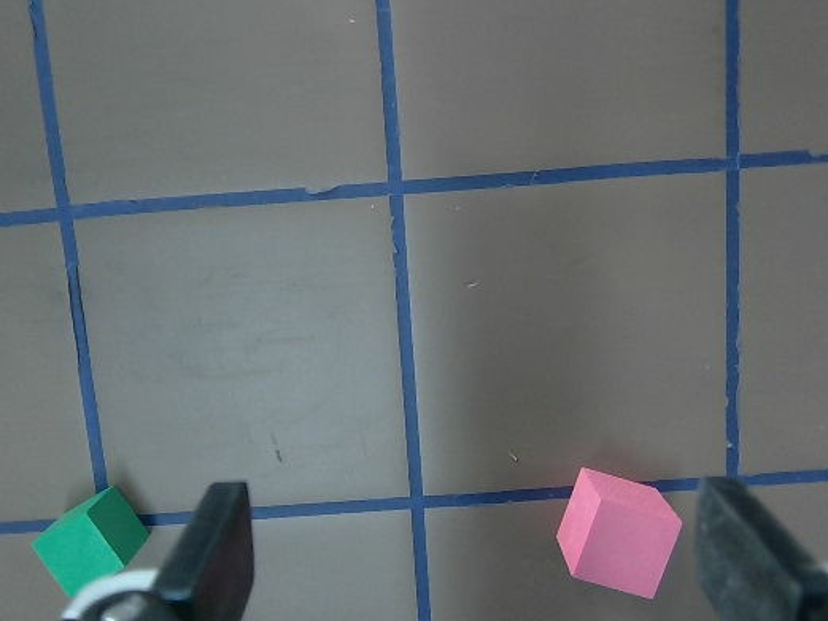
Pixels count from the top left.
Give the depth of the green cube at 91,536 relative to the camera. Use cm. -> About 51.8 cm.
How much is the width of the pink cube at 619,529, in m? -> roughly 0.079 m
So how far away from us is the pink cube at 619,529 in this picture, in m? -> Estimated at 0.497 m.
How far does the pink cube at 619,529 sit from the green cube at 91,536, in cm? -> approx 36.3 cm
